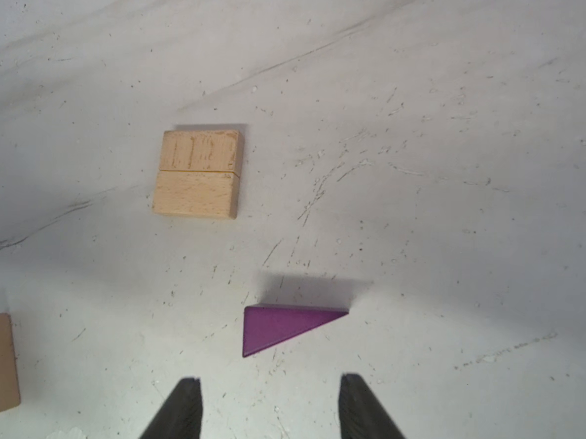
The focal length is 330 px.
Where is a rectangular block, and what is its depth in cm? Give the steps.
Position in the image: (201, 194)
Opposite edges: (194, 217), (197, 172)
Size in pixels = sqrt((197 - 194)^2 + (217 - 172)^2) = 45 px
Real size: about 3.1 cm
Depth = focal length * real size / size in pixels = 330 * 3.1 / 45 = 22.7 cm
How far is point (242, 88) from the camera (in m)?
0.263
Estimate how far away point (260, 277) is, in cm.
22.7
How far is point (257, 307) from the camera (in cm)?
19.2
